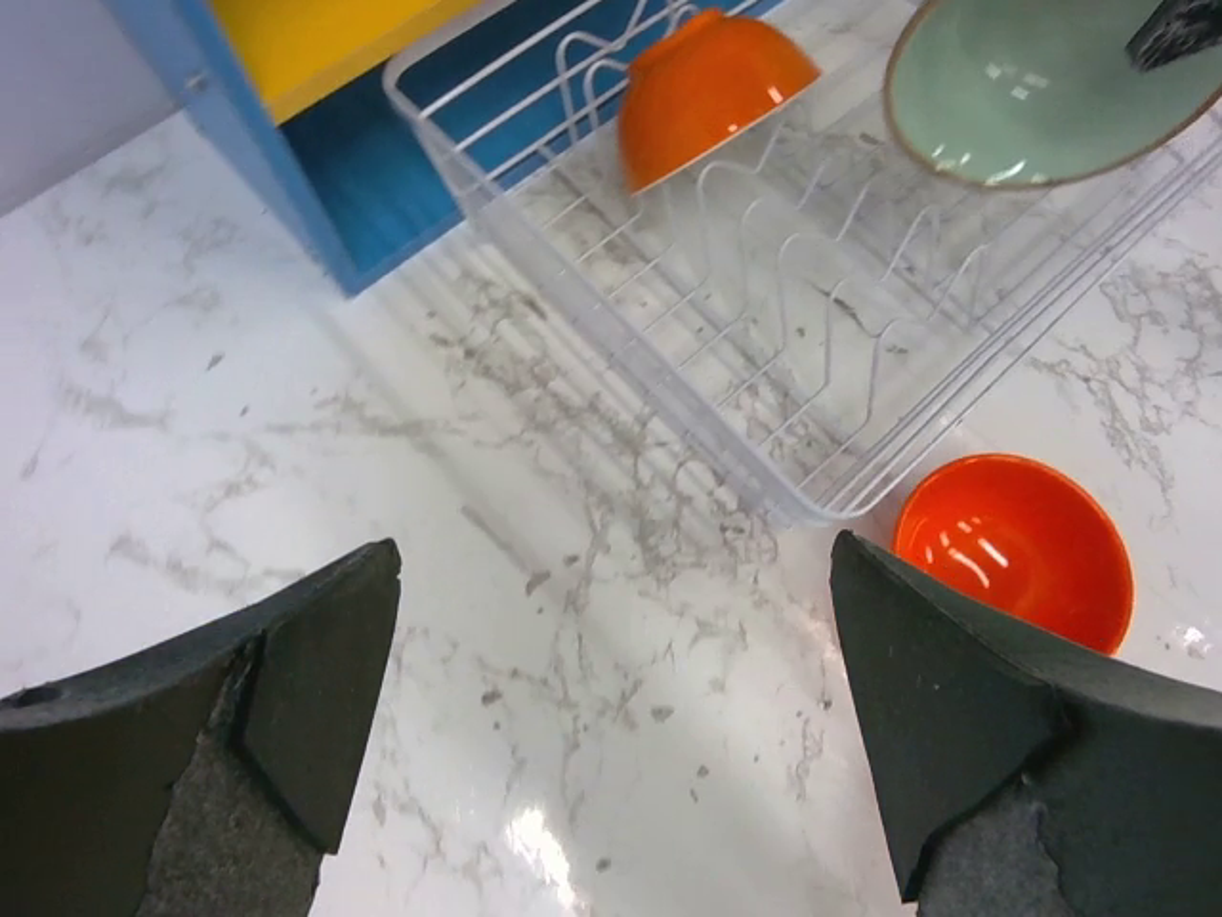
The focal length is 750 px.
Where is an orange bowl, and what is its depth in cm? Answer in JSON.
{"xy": [999, 526], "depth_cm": 37.9}
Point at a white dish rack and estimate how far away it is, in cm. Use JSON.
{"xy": [812, 300], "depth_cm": 45.0}
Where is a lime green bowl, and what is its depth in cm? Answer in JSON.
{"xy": [1007, 94], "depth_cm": 30.2}
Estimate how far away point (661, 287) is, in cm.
45.1
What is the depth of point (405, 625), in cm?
38.3
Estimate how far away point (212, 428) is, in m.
0.41
